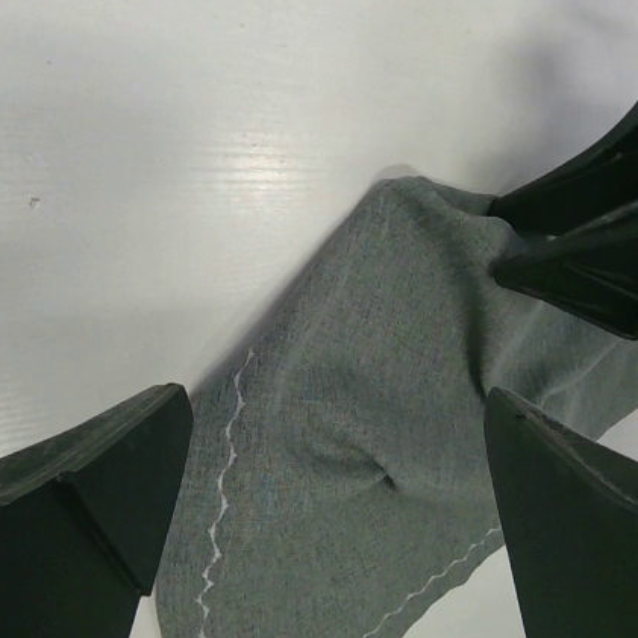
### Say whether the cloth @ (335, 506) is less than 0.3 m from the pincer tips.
yes

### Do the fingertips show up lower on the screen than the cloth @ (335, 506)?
no

